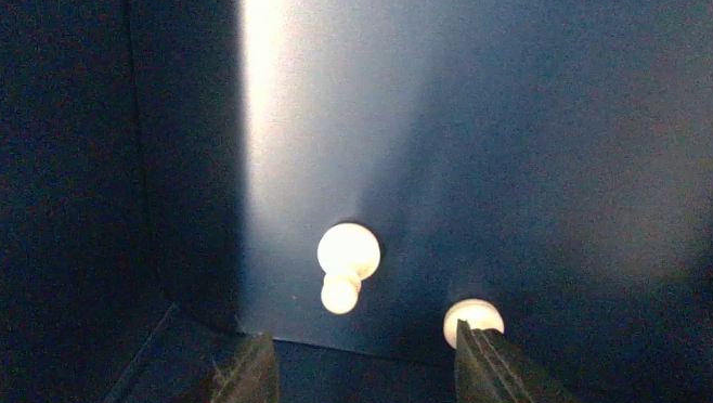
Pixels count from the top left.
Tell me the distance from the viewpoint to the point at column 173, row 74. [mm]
107
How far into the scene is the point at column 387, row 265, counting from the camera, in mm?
124
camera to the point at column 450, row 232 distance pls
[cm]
11.8
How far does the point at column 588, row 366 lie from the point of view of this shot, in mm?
132
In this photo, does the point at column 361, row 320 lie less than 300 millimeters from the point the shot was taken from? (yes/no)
Yes
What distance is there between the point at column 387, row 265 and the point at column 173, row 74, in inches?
2.8
